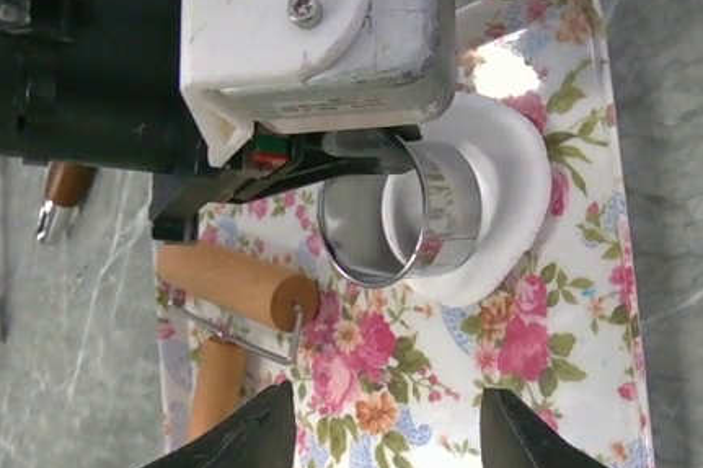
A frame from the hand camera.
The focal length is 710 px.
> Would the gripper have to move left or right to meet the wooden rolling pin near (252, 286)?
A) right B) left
B) left
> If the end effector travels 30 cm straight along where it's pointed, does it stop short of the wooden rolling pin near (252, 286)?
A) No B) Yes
A) No
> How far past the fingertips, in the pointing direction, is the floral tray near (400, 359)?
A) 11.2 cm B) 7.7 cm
A) 11.2 cm
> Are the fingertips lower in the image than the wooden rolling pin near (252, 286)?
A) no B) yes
B) yes
